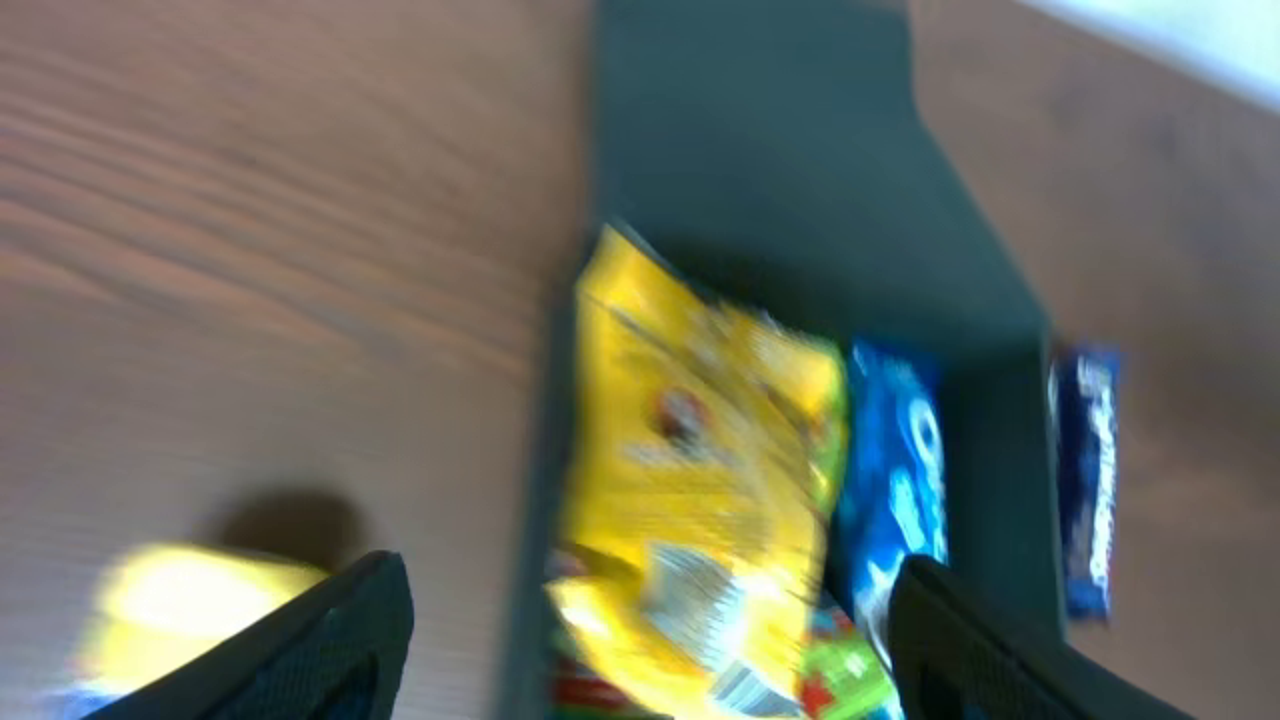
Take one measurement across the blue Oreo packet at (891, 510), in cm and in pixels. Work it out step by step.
True span: about 12.2 cm
Endpoints: (876, 649), (909, 361)
Span in pixels = sqrt((909 - 876)^2 + (649 - 361)^2) = 290 px
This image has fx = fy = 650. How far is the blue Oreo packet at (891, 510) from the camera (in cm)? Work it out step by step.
Depth = focal length * true span / span in pixels = 650 * 12.2 / 290 = 27.3 cm
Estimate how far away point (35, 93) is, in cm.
24.9
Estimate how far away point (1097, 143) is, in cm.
42.6
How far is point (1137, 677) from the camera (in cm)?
33.6
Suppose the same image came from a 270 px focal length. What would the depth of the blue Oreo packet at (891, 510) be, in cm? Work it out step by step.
Depth = focal length * true span / span in pixels = 270 * 12.2 / 290 = 11.4 cm
